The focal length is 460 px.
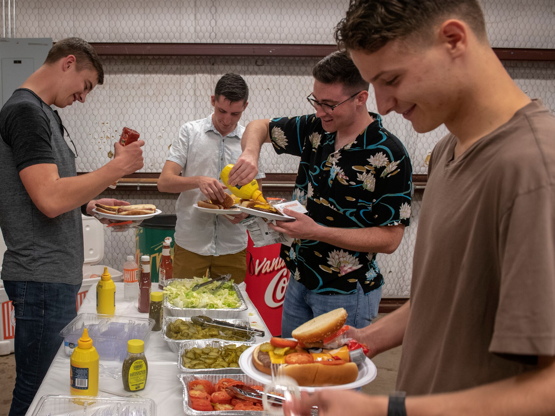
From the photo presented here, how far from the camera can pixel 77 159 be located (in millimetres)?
4710

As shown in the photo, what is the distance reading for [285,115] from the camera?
4.79m

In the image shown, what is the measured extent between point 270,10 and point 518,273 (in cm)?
457

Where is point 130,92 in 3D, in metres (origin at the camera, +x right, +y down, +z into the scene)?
(-1.49, -1.17, 4.68)

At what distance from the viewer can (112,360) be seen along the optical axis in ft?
5.78

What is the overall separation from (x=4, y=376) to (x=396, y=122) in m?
4.26

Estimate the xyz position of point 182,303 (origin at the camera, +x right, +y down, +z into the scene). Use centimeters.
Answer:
(-46, 46, 224)

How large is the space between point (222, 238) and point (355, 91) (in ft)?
5.85

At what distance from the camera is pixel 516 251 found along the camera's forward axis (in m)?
0.69

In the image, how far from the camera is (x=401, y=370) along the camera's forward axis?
1.10 metres

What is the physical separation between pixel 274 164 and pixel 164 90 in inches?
53.3

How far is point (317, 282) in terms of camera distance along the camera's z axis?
212 cm

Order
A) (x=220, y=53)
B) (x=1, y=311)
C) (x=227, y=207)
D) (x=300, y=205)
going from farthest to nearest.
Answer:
(x=220, y=53) → (x=1, y=311) → (x=227, y=207) → (x=300, y=205)

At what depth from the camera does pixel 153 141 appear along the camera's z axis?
4.75 metres

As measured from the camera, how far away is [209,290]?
2464mm

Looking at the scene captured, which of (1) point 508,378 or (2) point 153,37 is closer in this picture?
(1) point 508,378

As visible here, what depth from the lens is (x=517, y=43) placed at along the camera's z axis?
4.95 metres

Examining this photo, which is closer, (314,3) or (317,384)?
(317,384)

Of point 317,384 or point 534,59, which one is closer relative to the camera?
point 317,384

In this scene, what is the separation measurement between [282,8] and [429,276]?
4.36 meters

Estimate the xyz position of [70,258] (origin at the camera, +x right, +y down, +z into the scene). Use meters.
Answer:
(-0.96, 0.23, 2.14)

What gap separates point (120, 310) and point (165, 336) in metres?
0.55

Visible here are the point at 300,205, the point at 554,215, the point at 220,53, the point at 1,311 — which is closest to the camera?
the point at 554,215
